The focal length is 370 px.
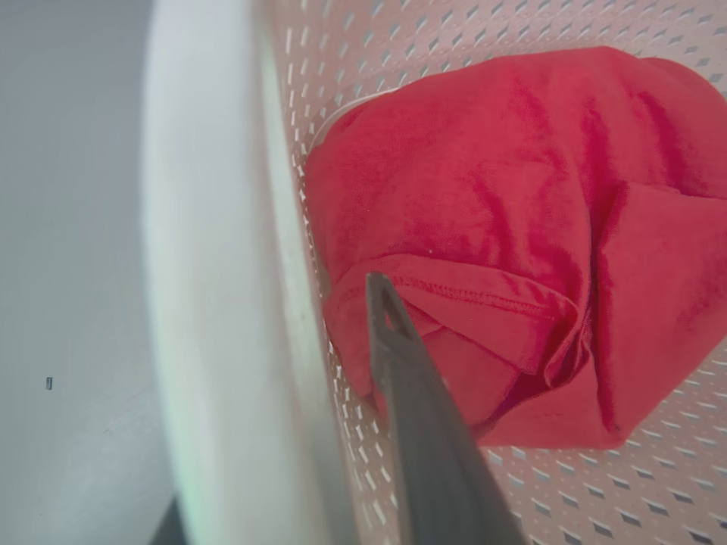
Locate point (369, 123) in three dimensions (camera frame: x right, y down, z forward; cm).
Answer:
(0.3, -8.6, 21.0)

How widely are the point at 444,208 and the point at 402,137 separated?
0.046m

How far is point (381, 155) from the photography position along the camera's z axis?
0.214m

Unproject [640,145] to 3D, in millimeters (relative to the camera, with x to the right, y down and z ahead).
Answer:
(149, -68, 199)

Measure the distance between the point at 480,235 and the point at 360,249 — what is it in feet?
0.234

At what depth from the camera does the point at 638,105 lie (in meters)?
0.198

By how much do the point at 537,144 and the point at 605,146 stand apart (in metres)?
0.034

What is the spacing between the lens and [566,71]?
0.601 ft

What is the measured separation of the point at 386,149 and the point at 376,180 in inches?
0.83

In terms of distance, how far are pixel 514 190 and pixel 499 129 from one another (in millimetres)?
35

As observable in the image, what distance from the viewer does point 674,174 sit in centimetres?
20.4

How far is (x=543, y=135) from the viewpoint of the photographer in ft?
0.641

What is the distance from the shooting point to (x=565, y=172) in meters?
0.201

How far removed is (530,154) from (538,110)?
2.2 centimetres

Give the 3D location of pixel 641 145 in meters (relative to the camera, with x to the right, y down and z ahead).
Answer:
(0.150, -0.069, 0.200)

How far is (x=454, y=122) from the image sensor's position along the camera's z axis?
19.7 cm

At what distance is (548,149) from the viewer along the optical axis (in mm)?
197

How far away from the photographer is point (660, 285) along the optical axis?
0.714 feet
